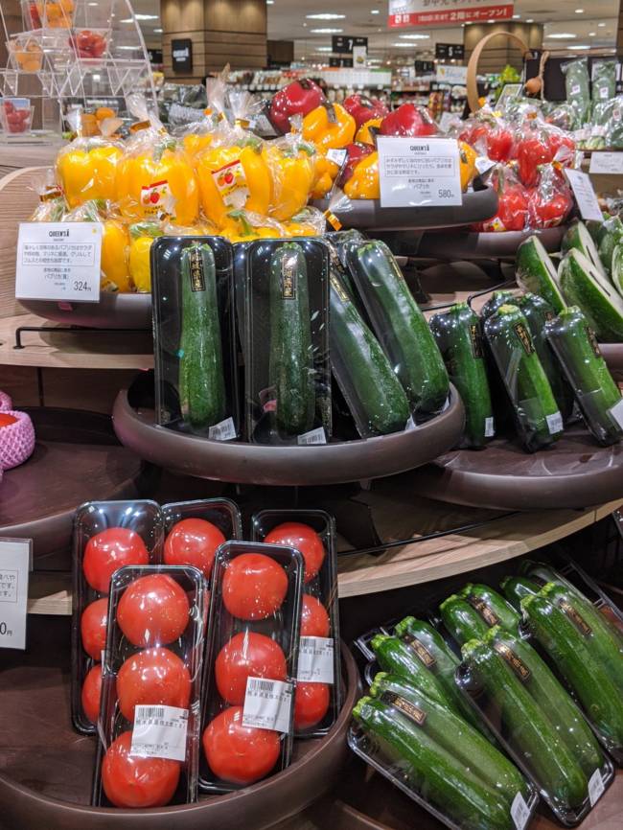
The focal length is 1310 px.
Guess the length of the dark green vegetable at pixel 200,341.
20 centimetres
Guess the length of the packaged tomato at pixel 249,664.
26 centimetres
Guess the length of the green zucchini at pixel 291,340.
21 centimetres
